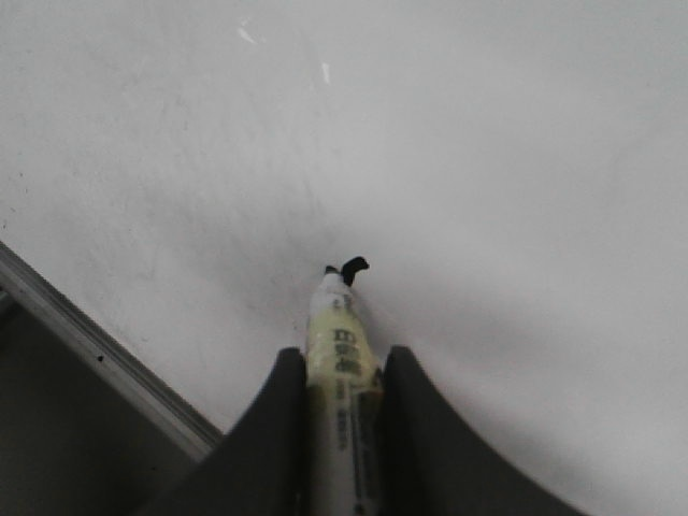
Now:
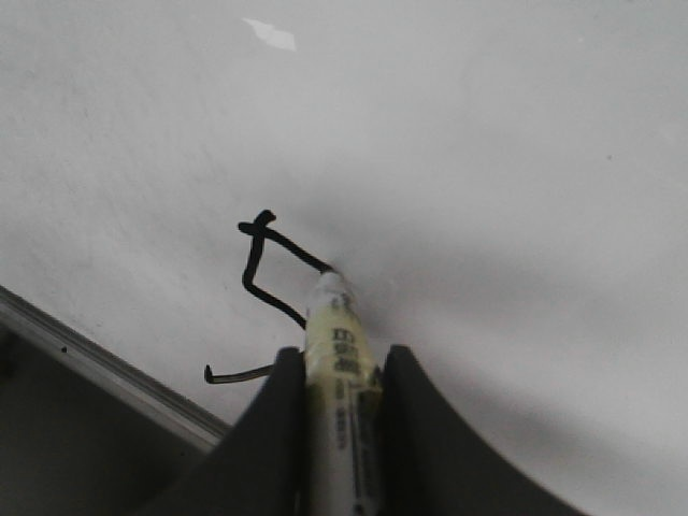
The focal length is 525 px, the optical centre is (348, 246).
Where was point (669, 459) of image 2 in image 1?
out of view
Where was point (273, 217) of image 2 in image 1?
[366, 265]
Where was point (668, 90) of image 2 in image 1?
out of view
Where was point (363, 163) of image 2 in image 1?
[481, 229]
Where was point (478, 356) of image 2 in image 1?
[566, 451]
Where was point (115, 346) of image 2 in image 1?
[157, 365]
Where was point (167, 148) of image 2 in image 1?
[265, 176]
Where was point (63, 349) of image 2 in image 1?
[100, 358]
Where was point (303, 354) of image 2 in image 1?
on the gripper
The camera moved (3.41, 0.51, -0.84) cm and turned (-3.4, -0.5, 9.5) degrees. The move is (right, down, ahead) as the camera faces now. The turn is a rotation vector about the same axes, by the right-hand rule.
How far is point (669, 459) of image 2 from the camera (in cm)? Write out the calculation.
Match in image 1: out of view, so can't triangulate
Depth by eye ≈ 16.2 cm
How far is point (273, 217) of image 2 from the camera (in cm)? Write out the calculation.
Match in image 1: (366, 265)
Lens distortion: small
Corrected for the turn = (366, 265) rotated by (3.4, 0.5, -9.5) degrees = (371, 230)
Disparity in x = 371 − 273 = 98 px
Pixels from centre = 371 − 348 = 23 px
Depth = (focal length × move right − pixels from centre × move ahead) ÷ disparity = (525 × 3.41 − 23 × (-0.84)) ÷ 98 = (1790.25 − (-19.32)) ÷ 98 = 1809.57 ÷ 98 = 18.5 cm
